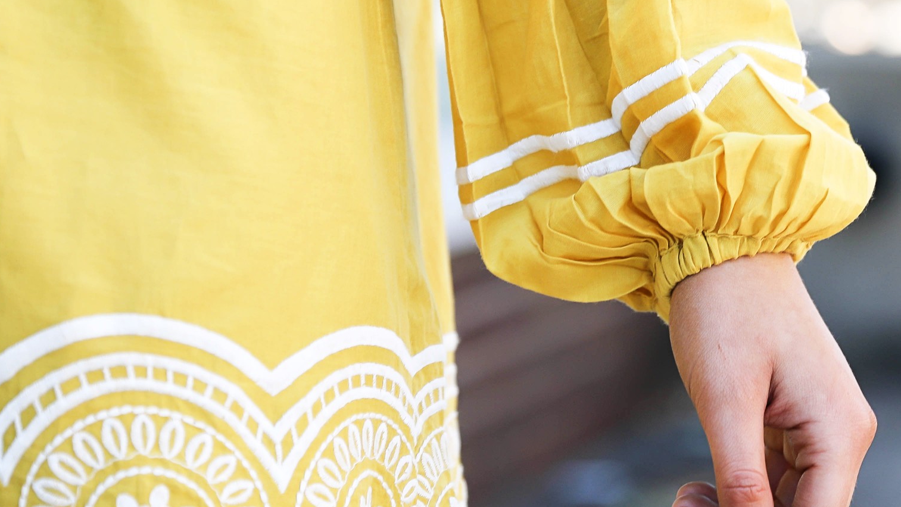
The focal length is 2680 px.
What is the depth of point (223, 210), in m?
1.041
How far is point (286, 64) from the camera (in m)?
1.066
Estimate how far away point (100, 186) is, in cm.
102.6
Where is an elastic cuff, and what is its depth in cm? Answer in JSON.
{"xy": [710, 257], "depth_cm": 111.5}
